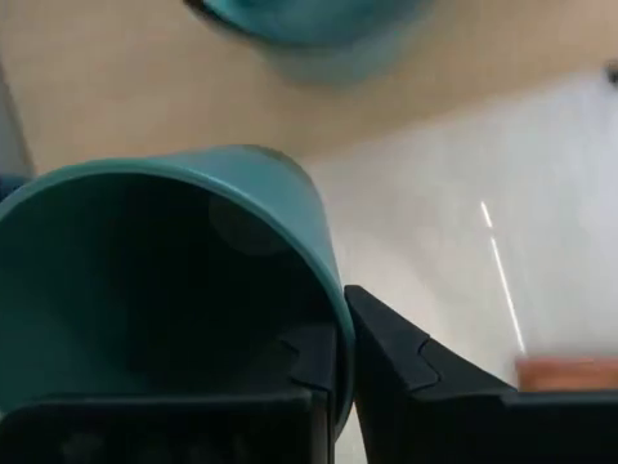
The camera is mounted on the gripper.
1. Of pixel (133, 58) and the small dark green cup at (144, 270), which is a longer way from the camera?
Pixel (133, 58)
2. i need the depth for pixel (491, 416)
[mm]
36 mm
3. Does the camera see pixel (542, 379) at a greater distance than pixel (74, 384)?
Yes
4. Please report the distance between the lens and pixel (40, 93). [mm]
245 mm
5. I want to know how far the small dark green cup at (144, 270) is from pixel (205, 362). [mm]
38 mm
